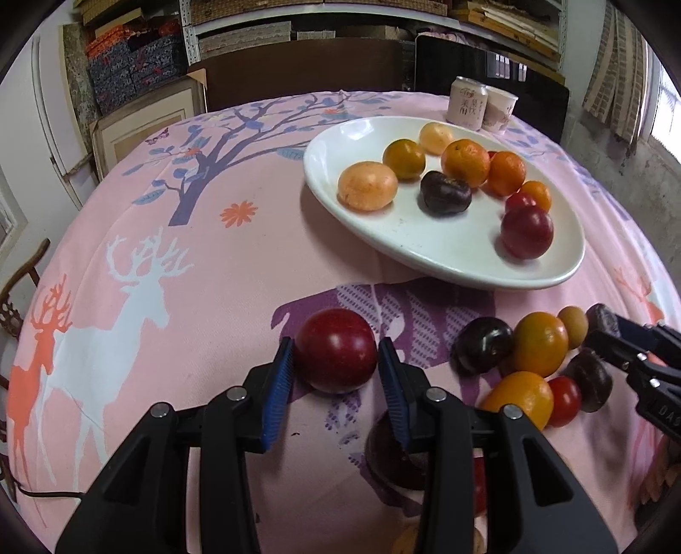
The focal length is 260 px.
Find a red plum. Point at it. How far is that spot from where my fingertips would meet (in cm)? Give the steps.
Where the fingertips would meet: pixel (335, 349), depth ≈ 13.1 cm
Red plum: pixel (336, 350), depth ≈ 10.0 cm
Forward = object depth - fingertip depth = 10.0 - 13.1 = -3.1 cm
Right of the fingertips ≈ 0.0 cm
Down from the fingertips ≈ -0.8 cm
Total distance = √(forward² + right² + down²) = √((-3.1)² + 0.0² + (-0.8)²) = 3.2 cm
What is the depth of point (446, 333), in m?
0.14
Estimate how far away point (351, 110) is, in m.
0.37
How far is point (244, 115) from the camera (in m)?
0.38
